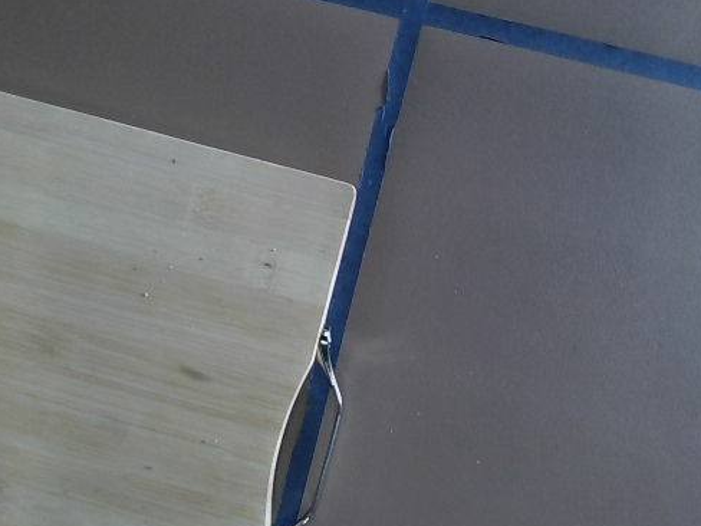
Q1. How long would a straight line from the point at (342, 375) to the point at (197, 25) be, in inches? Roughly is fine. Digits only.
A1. 7

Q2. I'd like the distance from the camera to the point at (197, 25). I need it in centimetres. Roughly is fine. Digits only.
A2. 31

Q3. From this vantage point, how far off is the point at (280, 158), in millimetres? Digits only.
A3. 309

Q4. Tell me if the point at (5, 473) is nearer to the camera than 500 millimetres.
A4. yes

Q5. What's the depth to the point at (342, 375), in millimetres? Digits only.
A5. 308

